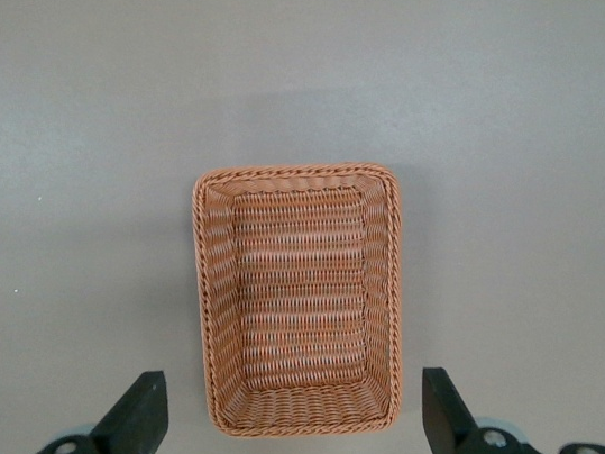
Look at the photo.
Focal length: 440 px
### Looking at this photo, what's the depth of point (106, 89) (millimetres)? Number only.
559

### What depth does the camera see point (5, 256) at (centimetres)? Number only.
59.4

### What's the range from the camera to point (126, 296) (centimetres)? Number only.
59.7

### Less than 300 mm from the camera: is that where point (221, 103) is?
Nope.

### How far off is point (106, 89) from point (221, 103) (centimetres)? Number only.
14.8

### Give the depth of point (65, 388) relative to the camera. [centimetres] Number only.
61.7

